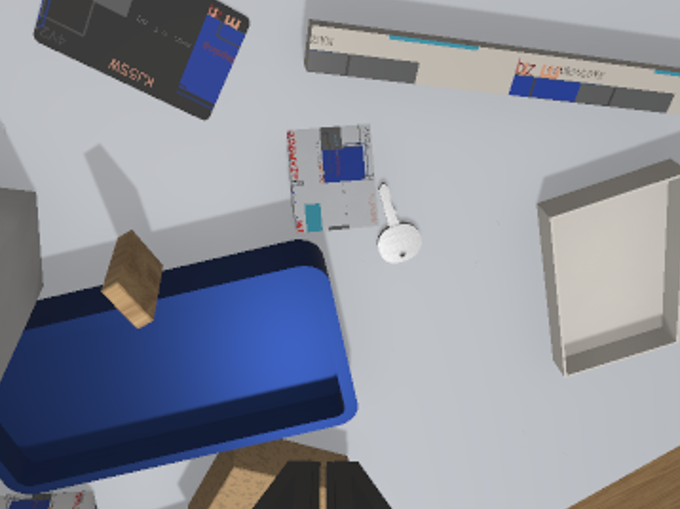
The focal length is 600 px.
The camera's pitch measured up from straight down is 32 degrees.
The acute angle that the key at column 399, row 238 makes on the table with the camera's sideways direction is 73 degrees.
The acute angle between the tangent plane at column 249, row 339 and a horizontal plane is 0 degrees.
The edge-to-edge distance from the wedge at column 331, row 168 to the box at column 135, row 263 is 8.3 centimetres.
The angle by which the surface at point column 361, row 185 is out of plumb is 57 degrees.
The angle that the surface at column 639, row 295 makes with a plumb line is 90 degrees.
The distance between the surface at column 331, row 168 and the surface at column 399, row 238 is 6.6 centimetres.
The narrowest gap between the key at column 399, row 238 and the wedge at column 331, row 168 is 0.5 centimetres.
